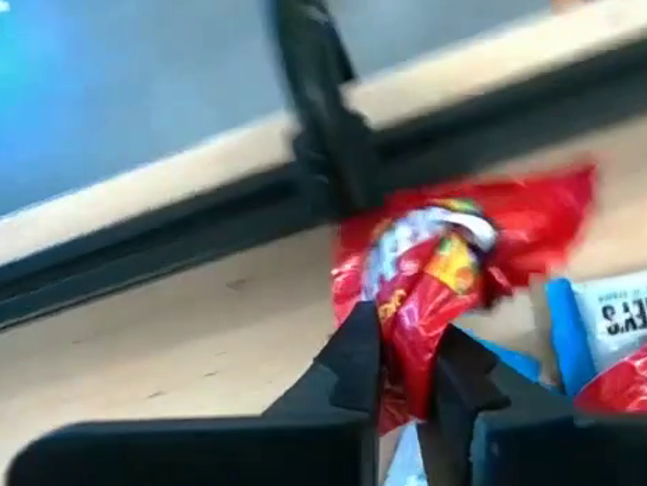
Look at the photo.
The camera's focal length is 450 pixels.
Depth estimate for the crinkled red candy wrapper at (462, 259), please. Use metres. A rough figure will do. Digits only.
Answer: 0.09
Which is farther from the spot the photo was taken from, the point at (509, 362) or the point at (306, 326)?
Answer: point at (306, 326)
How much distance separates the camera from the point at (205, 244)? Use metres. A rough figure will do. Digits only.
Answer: 0.16
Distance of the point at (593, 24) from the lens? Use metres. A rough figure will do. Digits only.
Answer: 0.13
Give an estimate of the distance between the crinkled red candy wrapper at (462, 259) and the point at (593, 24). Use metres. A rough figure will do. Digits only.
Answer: 0.10
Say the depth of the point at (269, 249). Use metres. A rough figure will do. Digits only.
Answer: 0.16
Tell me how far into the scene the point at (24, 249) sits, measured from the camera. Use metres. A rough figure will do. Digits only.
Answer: 0.18
